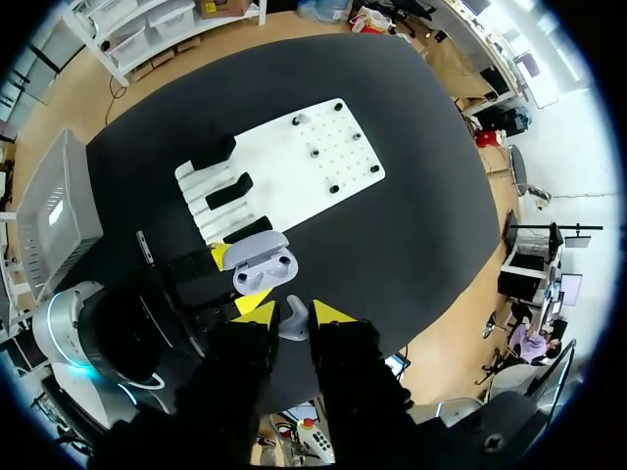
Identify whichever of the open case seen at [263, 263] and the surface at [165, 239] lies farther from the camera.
The surface at [165, 239]
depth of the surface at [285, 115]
11.3 inches
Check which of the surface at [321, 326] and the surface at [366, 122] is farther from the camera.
The surface at [366, 122]
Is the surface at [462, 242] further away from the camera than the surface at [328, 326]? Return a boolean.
True
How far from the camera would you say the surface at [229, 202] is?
10.8 inches
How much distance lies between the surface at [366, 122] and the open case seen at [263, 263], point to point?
12.1 inches
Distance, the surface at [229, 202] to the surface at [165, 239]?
4.7 inches
